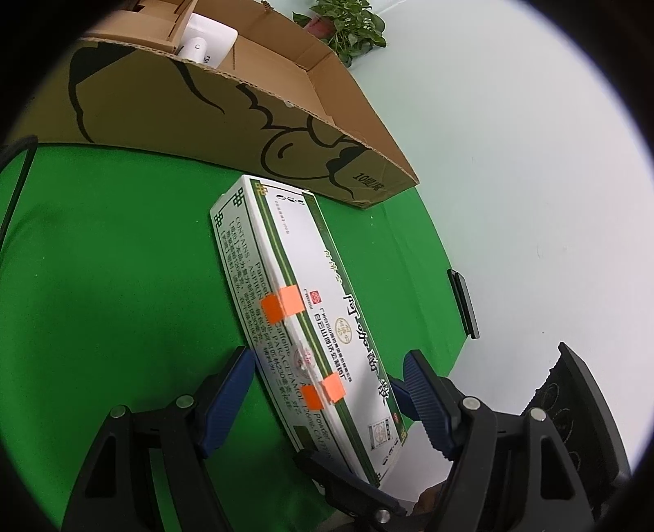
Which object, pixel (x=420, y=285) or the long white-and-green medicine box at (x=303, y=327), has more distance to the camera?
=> pixel (x=420, y=285)
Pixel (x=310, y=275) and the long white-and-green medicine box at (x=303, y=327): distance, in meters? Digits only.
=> 0.027
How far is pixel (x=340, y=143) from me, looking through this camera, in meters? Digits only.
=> 0.153
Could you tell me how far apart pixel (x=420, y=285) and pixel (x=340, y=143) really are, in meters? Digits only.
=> 0.256
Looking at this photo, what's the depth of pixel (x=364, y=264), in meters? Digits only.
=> 0.245
